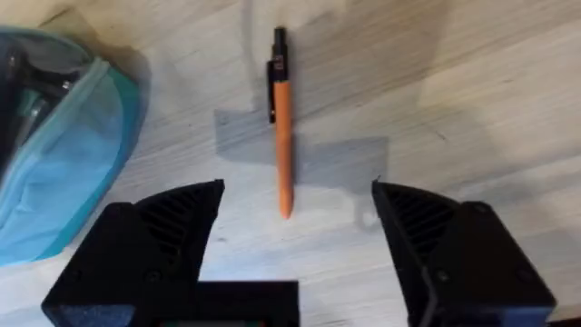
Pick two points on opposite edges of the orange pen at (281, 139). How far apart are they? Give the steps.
True span ≈ 14.4 cm
Edges: (277, 27), (284, 217)
Apparent span = √((284 − 277)² + (217 − 27)²) = 190 px
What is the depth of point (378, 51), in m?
0.21
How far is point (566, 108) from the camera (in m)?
0.21
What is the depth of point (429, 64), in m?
0.21
